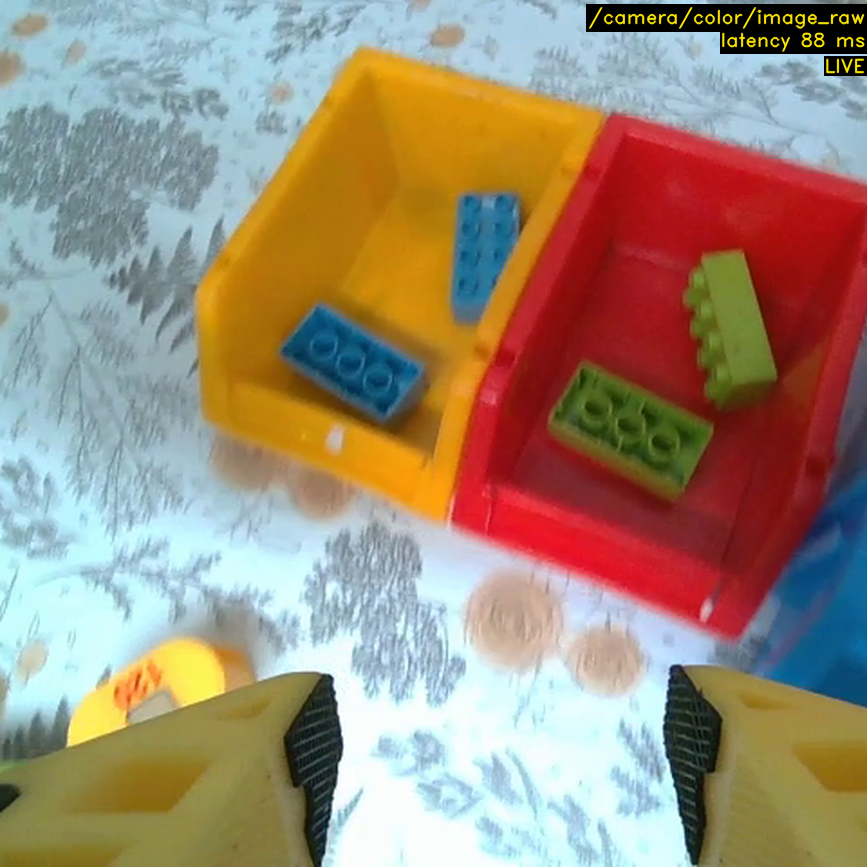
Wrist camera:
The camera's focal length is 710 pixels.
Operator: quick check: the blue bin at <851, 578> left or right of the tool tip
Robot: right
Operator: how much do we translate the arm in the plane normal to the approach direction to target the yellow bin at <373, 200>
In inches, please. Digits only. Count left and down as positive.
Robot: +2.4, -1.1
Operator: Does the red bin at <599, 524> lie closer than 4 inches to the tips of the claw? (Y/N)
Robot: N
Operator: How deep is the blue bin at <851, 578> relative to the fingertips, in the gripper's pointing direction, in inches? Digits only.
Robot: 3.5
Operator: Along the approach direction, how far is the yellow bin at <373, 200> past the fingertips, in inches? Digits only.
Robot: 11.9
